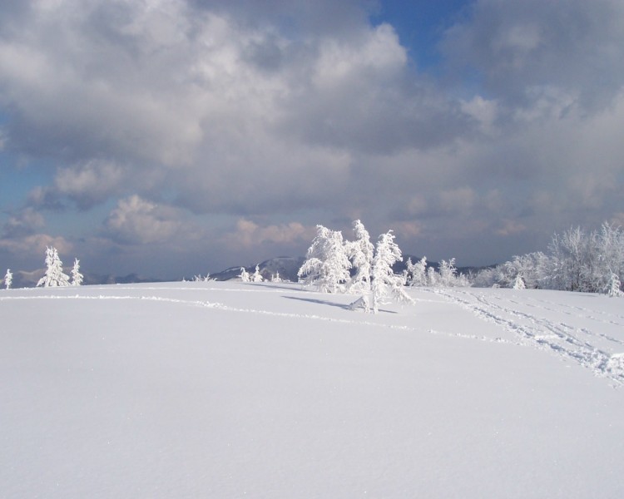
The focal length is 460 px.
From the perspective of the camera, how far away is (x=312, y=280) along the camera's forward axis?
3419cm

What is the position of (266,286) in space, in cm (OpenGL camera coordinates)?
(-370, -302, -3719)

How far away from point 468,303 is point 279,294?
38.3 ft

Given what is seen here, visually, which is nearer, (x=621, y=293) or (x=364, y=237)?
(x=364, y=237)

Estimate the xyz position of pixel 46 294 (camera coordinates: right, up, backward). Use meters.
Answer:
(-14.54, -2.48, -24.92)

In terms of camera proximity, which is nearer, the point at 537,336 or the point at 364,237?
the point at 537,336

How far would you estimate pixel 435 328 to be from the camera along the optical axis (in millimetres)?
18062

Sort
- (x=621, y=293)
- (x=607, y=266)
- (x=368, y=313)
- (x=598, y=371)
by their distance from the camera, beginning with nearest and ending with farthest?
1. (x=598, y=371)
2. (x=368, y=313)
3. (x=621, y=293)
4. (x=607, y=266)

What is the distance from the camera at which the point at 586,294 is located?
34.9 metres

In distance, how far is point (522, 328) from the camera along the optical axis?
59.9 feet

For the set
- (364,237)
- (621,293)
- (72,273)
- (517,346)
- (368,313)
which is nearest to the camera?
(517,346)

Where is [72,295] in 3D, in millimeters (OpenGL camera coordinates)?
(-12678, -2447, -24156)

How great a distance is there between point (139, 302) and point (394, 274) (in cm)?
1226

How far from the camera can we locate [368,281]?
77.3 feet

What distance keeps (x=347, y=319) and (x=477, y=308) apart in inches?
408

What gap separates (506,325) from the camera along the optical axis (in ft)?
63.5

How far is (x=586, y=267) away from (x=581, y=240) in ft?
9.87

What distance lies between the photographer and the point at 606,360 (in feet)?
41.0

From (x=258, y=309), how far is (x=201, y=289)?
36.7 feet

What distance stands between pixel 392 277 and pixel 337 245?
30.7ft

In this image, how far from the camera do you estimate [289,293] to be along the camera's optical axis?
29.8 metres

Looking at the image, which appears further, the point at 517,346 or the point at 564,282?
the point at 564,282

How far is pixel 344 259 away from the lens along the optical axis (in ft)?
104
